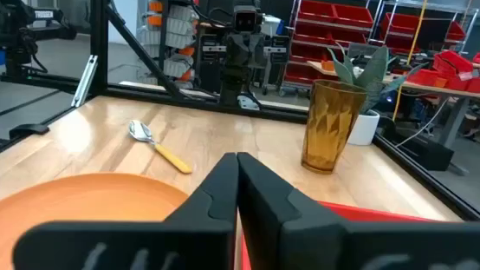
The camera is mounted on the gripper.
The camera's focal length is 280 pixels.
For the fingers to line up with the spoon near column 139, row 131, the hand should shift 14.0 centimeters to the left.
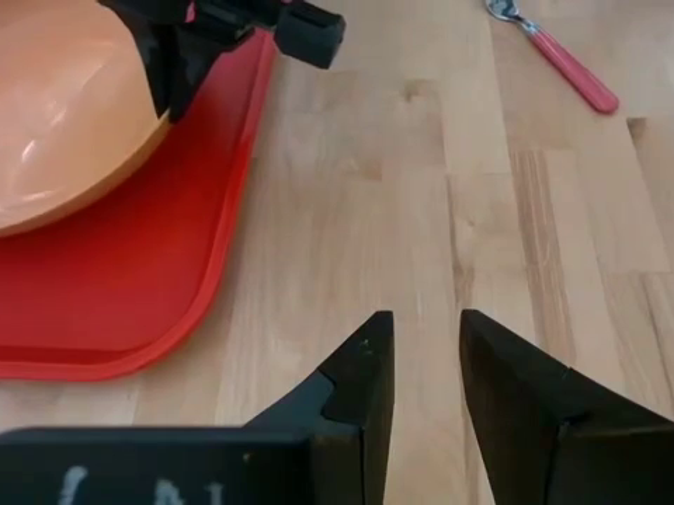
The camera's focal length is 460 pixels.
For the fingers to line up with the spoon near column 586, row 83, the hand should shift 14.8 centimeters to the right.
